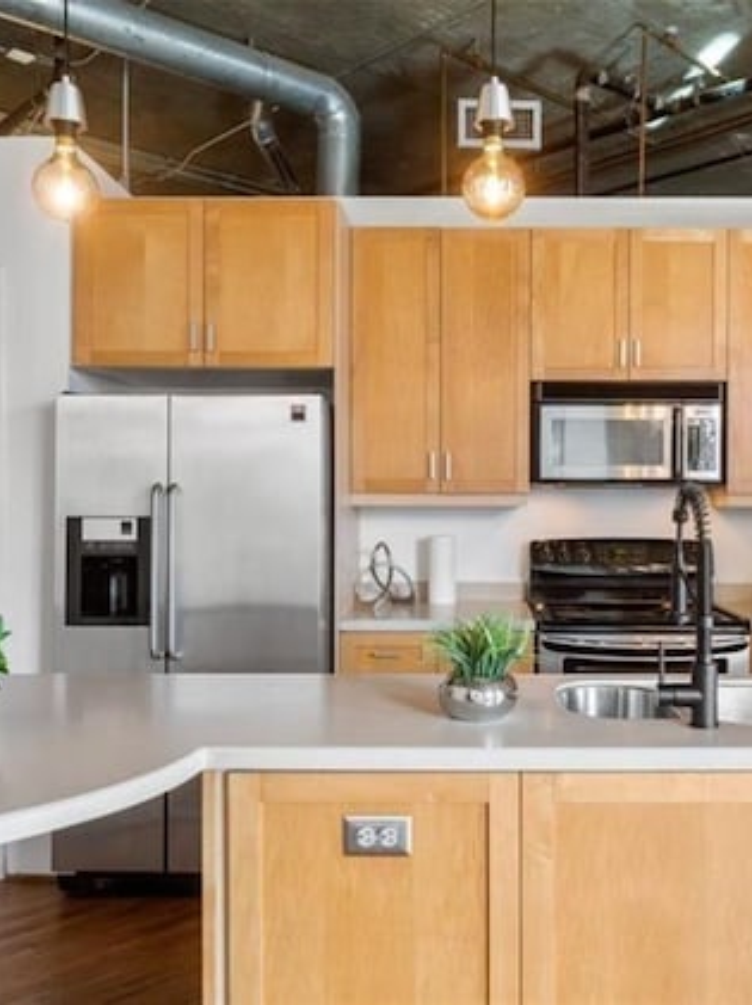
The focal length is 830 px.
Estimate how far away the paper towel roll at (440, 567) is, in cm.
350.8
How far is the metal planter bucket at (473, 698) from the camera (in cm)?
155.4
